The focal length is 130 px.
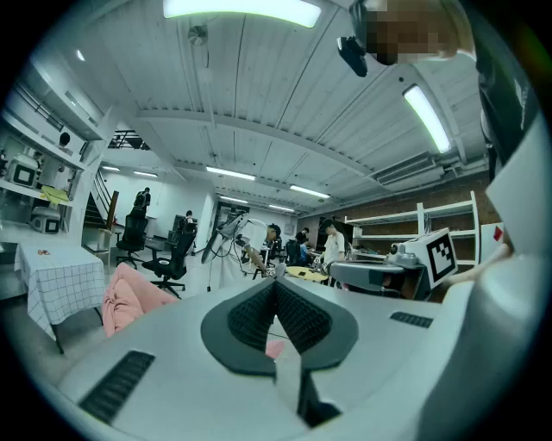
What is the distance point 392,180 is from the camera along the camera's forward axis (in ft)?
7.05

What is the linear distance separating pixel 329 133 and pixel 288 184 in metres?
2.36

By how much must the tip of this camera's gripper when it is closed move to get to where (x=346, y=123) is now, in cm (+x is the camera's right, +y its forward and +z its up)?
(107.3, 143.5, 145.0)

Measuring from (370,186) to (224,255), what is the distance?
392.5 cm

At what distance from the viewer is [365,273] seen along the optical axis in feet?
0.42

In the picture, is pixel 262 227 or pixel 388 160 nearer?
pixel 262 227

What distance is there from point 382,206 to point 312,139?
273.5 centimetres

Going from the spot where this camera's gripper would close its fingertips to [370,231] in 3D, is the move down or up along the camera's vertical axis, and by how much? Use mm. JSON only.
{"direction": "down", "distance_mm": 352}

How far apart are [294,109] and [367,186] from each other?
293.4cm

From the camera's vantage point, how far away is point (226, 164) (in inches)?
132.72

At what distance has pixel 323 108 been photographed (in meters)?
1.41

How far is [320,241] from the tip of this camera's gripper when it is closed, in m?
2.69

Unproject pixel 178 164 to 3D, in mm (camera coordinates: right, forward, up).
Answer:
(-2829, 3190, 1543)

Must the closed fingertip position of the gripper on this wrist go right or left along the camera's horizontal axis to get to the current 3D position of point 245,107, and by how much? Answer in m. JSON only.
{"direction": "left", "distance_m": 0.426}

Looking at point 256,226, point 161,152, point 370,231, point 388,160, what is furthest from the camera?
point 370,231

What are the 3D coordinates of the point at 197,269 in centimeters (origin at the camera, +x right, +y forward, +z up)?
(-196.3, 295.8, -135.9)

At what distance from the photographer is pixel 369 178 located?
2492 millimetres

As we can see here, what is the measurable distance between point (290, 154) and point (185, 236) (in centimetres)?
244.0

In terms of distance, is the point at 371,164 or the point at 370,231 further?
the point at 370,231

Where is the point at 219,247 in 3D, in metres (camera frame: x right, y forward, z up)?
(-0.620, 1.402, -0.353)

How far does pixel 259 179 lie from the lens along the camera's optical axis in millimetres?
3917

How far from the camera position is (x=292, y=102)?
1.41 metres

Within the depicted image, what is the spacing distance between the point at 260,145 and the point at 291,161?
816 mm

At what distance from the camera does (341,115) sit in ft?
4.71

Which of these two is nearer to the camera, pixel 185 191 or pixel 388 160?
pixel 388 160

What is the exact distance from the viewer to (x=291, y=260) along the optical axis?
3.85 metres

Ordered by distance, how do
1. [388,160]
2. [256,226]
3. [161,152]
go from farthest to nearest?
[161,152]
[388,160]
[256,226]
